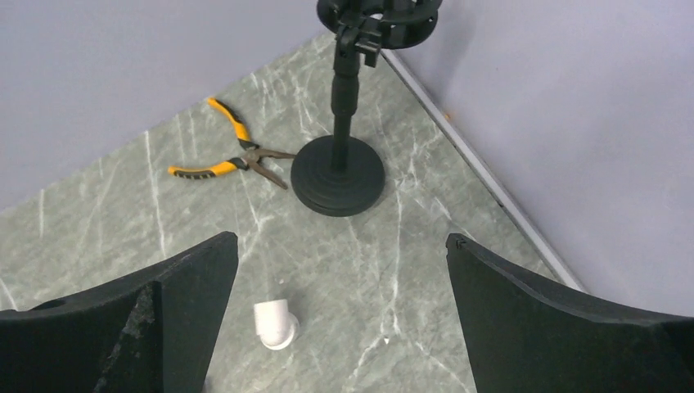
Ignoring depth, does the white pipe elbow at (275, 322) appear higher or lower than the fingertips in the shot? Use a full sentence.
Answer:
The white pipe elbow at (275, 322) is lower in the shot.
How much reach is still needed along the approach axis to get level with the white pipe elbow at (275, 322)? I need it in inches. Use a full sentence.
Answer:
The approach depth from the fingertips to the white pipe elbow at (275, 322) is about 1.8 inches.
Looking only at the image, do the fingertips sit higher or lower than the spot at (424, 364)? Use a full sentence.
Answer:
The fingertips are higher in the image.
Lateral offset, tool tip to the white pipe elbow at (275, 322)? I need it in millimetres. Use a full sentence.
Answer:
To be in line with the white pipe elbow at (275, 322), the fingertips should slide 71 millimetres to the left.
